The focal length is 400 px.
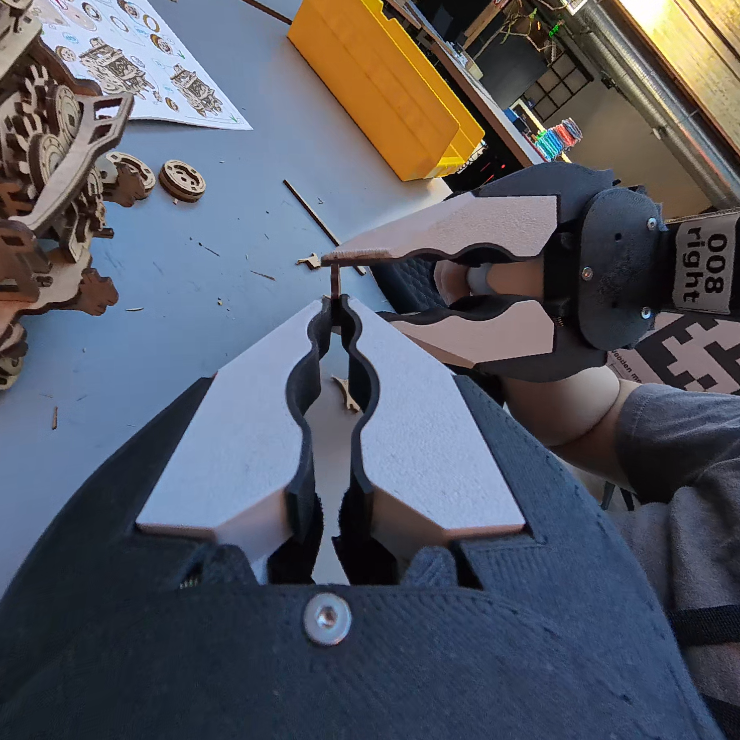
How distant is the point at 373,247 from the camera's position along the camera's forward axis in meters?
0.149

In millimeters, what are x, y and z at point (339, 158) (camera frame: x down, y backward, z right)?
(-242, -440, -36)

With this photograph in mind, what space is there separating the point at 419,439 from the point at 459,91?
6.375ft

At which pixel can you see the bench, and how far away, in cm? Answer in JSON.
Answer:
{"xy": [196, 325], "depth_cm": 19.8}

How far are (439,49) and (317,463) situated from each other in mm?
1808

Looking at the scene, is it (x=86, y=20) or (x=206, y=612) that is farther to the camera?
(x=86, y=20)

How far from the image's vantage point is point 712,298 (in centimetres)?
17.8

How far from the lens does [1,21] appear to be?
0.302 ft

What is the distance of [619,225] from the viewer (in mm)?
183

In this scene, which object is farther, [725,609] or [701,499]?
[701,499]

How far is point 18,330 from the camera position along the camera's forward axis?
0.112 m

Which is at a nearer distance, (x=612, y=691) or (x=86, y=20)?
(x=612, y=691)

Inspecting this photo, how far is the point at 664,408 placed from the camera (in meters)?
0.381

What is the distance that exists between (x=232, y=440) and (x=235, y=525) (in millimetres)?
18

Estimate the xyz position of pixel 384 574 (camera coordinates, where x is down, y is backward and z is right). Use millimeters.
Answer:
(95, -200, 5)

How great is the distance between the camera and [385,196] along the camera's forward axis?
483 millimetres

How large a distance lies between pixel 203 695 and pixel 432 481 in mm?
44

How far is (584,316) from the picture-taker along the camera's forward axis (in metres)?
0.187
